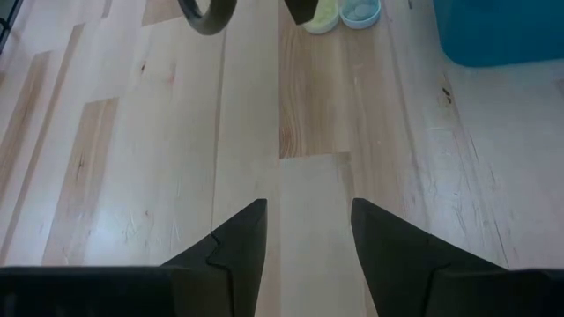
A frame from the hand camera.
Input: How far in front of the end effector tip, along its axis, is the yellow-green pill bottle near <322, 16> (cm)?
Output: 13.4 centimeters.
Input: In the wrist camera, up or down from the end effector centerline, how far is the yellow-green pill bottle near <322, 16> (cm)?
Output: 8.1 centimeters up.
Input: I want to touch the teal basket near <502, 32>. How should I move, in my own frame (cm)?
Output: 9.7 centimeters to the right; 6.6 centimeters up; 5.7 centimeters forward.
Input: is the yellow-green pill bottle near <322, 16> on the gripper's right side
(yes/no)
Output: Yes.
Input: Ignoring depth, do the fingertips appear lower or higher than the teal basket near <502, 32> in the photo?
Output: Lower.
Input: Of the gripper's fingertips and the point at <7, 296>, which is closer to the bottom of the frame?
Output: The point at <7, 296>.
